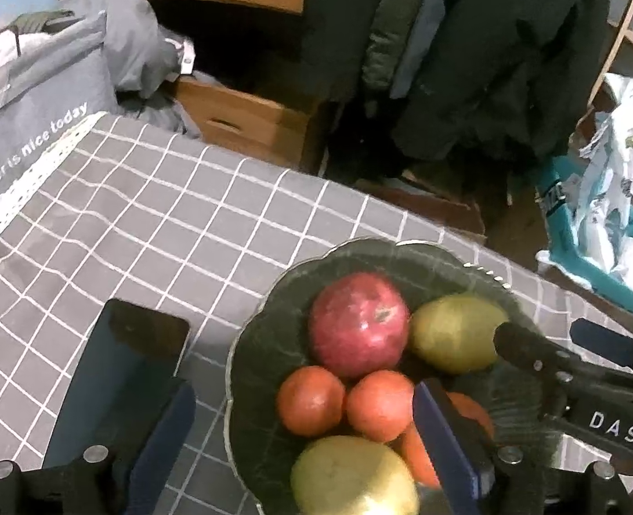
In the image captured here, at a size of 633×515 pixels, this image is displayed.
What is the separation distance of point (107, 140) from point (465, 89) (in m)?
0.443

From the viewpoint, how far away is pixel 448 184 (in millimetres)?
816

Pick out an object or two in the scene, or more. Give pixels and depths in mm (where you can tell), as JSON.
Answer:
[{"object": "red apple", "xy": [360, 323], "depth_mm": 217}, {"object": "dark flat slab", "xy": [142, 355], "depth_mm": 227}, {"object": "dark glass plate", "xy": [362, 250]}, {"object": "yellow pear", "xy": [354, 491], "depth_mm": 155}, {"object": "green-yellow pear", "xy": [458, 331], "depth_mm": 232}, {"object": "grey bag", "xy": [14, 128], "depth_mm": 251}]

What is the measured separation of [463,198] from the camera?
30.47 inches

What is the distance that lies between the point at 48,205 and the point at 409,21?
489 millimetres

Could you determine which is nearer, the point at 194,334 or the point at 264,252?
the point at 194,334

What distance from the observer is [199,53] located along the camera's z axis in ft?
2.464

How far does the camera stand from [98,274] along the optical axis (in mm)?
256

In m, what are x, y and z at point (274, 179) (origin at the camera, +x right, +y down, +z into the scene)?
(-0.039, -0.073, 0.326)

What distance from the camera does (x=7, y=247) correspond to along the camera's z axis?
0.772 ft

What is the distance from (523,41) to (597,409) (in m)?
0.452

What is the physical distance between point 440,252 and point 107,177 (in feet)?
1.042

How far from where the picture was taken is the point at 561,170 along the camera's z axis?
548mm

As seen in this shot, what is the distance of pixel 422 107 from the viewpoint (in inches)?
17.71

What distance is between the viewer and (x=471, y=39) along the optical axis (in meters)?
0.358

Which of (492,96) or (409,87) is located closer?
(409,87)

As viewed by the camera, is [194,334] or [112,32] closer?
[194,334]

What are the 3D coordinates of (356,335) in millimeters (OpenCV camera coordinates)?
(25, 48, 216)
